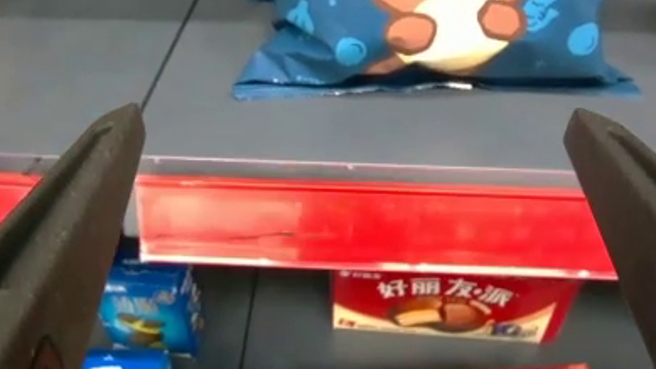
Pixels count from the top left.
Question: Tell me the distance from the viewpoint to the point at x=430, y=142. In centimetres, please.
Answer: It's about 26.7 centimetres away.

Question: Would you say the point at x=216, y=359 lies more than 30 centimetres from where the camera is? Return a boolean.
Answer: True

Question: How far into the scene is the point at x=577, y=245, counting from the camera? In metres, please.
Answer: It's roughly 0.257 metres from the lens.

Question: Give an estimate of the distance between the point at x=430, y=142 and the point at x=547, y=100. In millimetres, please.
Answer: The distance is about 78 millimetres.

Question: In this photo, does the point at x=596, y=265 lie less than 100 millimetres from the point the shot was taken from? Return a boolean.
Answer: False

